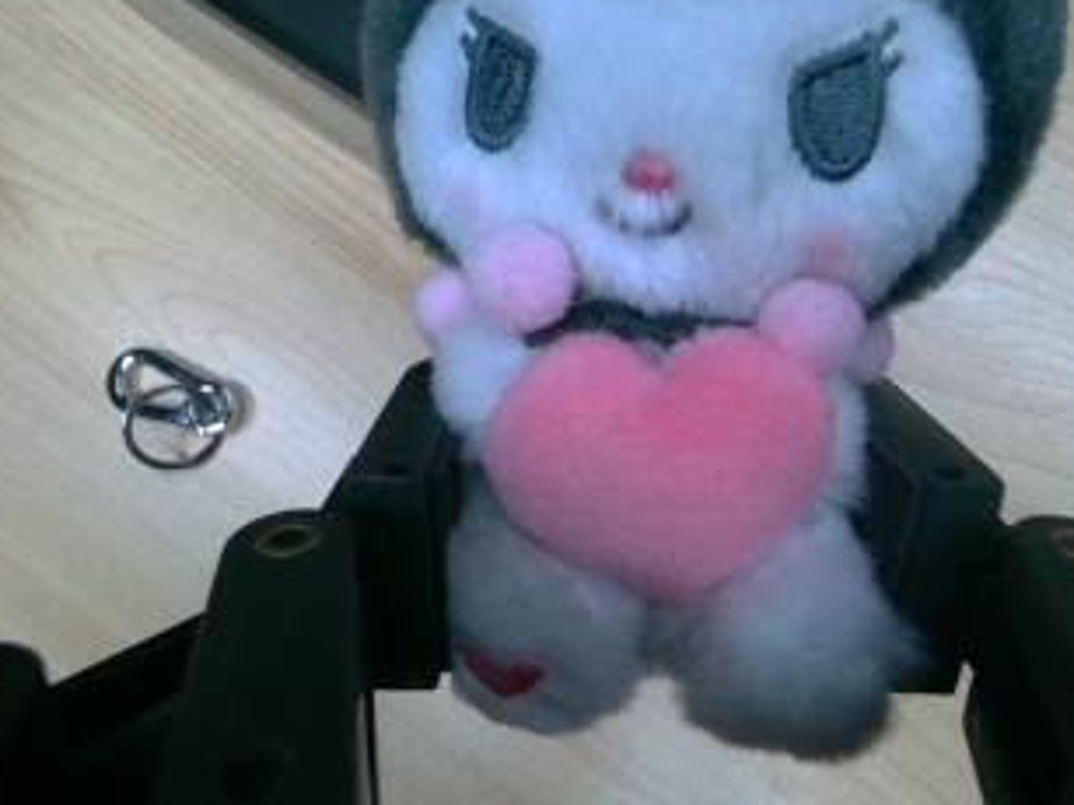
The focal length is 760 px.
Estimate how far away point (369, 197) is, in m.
0.26
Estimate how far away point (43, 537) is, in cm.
26.5
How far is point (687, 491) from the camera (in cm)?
7.1
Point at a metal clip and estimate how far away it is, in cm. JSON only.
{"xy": [194, 404], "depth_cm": 25.6}
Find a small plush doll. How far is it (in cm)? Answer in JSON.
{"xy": [708, 148], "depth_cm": 6.7}
